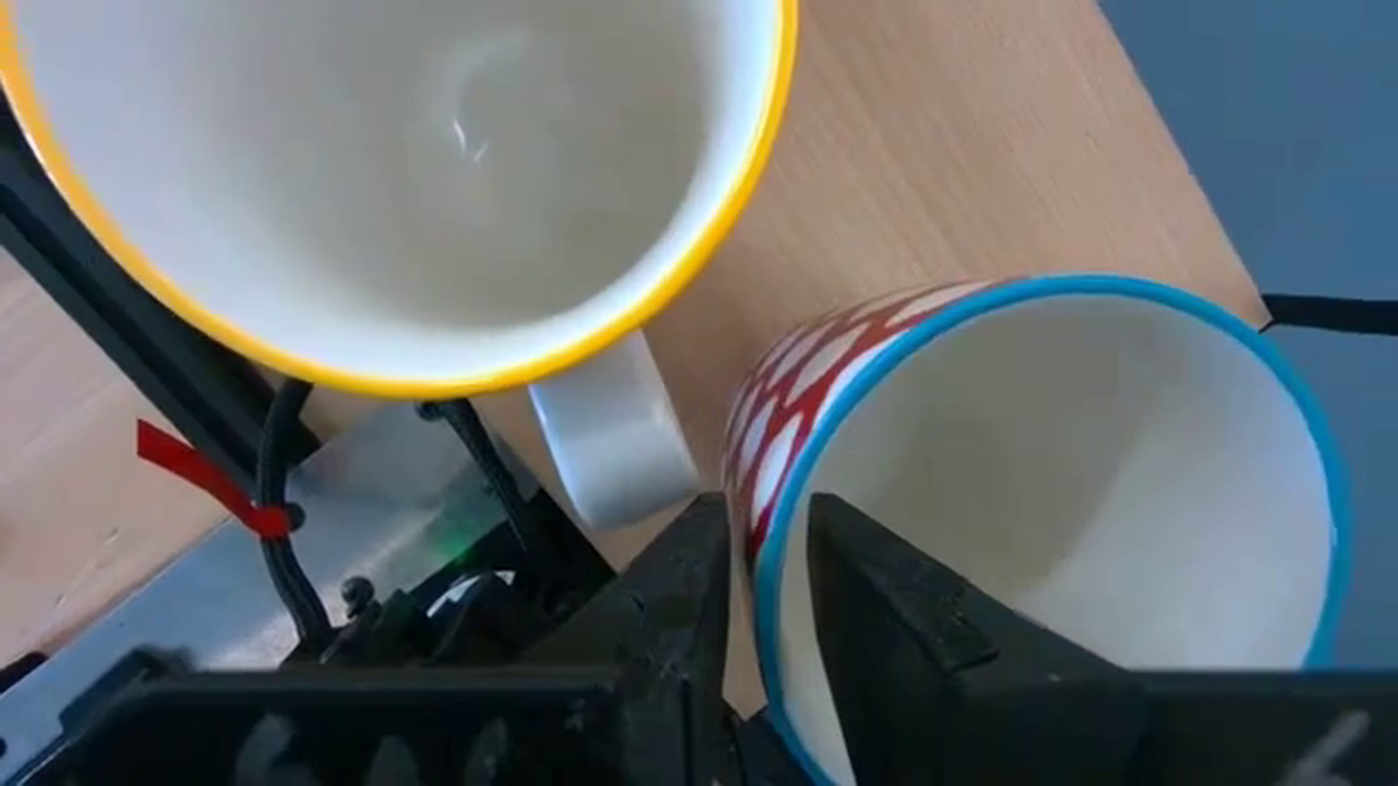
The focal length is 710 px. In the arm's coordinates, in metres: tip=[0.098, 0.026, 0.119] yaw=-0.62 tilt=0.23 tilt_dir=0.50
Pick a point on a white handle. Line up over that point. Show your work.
White handle: at (614, 435)
Where the gripper would land: (709, 423)
Offset right in the image ~ -0.024 m
Offset up in the image ~ 0.011 m
Image right, in the arm's axes = (cos(yaw), sin(yaw)) = (cos(-0.62), sin(-0.62)) = (0.814, -0.581)
Image up, in the arm's axes = (-sin(yaw), cos(yaw)) = (0.581, 0.814)
Move = offset right * image right + offset up * image up = -0.024 * (0.814, -0.581) + 0.011 * (0.581, 0.814) = (-0.013, 0.023) m
Goal = tip + move = (0.098, 0.026) + (-0.013, 0.023) = (0.085, 0.049) m
Length of the move = sqrt((-0.013)**2 + 0.023**2) = 0.026 m
Lined up before the move (within 0.02 m)? 0.026 >= 0.02, so no
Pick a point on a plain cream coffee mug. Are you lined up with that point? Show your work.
Plain cream coffee mug: at (520, 219)
Where the gripper would land: (709, 423)
Offset right in the image ~ -0.049 m
Offset up in the image ~ 0.055 m
Image right, in the arm's axes = (cos(yaw), sin(yaw)) = (cos(-0.62), sin(-0.62)) = (0.814, -0.581)
Image up, in the arm's axes = (-sin(yaw), cos(yaw)) = (0.581, 0.814)
Move = offset right * image right + offset up * image up = -0.049 * (0.814, -0.581) + 0.055 * (0.581, 0.814) = (-0.008, 0.073) m
Goal = tip + move = (0.098, 0.026) + (-0.008, 0.073) = (0.090, 0.099) m
Length of the move = sqrt((-0.008)**2 + 0.073**2) = 0.073 m
Lined up (within 0.02 m)? 0.073 >= 0.02, so no
